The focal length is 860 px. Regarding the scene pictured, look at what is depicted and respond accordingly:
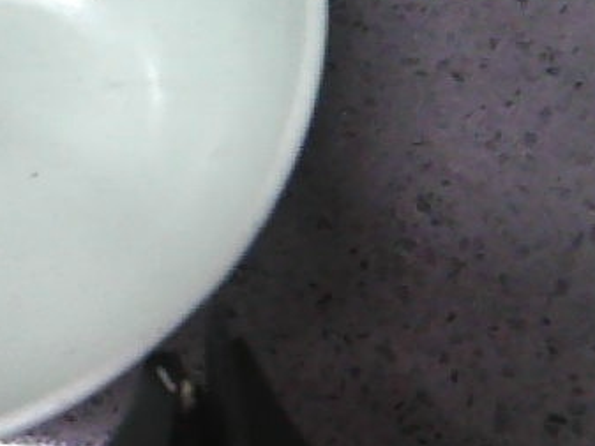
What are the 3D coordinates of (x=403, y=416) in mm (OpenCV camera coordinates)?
(19, 35, 163)

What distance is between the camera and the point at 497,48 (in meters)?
0.180

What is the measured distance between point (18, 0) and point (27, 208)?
0.149 ft

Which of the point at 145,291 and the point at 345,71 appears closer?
the point at 145,291

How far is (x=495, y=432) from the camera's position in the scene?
0.162 metres

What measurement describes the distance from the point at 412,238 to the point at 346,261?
0.044 ft

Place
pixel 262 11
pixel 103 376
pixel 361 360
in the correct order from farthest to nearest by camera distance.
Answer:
pixel 361 360, pixel 262 11, pixel 103 376

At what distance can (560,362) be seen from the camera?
6.52 inches

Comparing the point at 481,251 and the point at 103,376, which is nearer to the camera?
the point at 103,376

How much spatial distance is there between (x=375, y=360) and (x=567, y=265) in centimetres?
4.0

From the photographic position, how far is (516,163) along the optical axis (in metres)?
0.174

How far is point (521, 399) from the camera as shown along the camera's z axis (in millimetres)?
164

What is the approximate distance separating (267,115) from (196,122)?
0.103ft

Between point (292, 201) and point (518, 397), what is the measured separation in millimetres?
54

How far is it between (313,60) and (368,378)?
0.068 metres

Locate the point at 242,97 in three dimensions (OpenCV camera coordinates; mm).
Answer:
(-10, -22, 152)

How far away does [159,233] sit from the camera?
0.161 meters

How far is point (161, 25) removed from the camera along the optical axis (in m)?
0.171

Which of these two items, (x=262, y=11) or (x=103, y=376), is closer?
(x=103, y=376)

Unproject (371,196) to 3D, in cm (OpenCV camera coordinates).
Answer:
(1.4, -0.5, 17.2)

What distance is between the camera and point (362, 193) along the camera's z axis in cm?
17.2

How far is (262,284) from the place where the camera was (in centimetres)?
16.7

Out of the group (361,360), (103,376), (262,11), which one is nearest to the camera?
(103,376)
